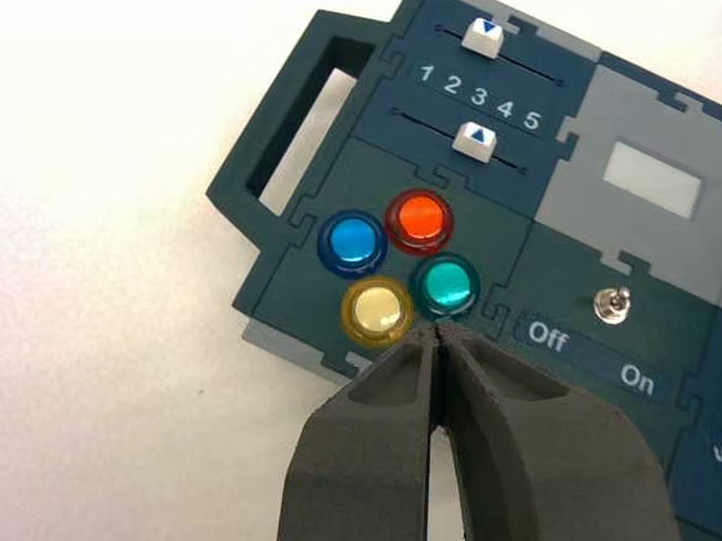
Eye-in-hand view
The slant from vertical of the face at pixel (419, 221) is 86 deg.
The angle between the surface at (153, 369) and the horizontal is 0 deg.
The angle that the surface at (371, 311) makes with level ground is 4 deg.
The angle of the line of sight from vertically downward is 12 deg.
